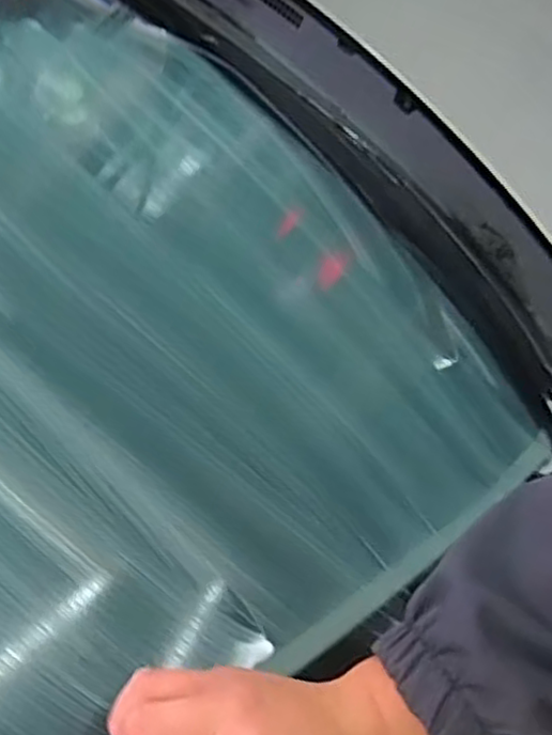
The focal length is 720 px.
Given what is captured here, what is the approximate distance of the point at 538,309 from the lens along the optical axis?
3.208 feet

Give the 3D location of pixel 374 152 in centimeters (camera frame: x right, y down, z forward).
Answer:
(12.3, -28.3, 102.6)

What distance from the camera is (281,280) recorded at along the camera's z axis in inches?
27.58

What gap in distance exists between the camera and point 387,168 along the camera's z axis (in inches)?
39.96

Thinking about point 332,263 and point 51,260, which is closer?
point 51,260

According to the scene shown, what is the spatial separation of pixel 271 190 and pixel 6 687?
23.38 inches

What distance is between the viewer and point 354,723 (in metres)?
0.337

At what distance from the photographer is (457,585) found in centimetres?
35.9

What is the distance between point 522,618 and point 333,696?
0.097 m

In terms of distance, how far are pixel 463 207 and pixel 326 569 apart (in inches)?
25.25

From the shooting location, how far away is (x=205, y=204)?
0.705 meters

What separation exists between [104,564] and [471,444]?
0.411 metres

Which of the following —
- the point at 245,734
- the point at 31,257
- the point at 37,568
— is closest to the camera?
the point at 245,734

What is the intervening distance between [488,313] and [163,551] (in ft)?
1.930

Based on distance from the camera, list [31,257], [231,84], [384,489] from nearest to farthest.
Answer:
[31,257] → [384,489] → [231,84]

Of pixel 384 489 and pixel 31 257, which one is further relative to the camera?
pixel 384 489

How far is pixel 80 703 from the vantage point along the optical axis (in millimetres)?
356

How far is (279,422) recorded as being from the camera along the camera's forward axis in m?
0.569

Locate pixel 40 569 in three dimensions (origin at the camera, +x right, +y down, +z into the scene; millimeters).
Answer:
(-134, 115, 385)

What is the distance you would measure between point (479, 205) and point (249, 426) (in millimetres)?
585

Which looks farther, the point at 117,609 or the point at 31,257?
the point at 31,257

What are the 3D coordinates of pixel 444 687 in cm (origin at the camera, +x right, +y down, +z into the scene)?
(7.7, 15.1, 34.2)

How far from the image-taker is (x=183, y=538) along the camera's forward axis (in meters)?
0.448
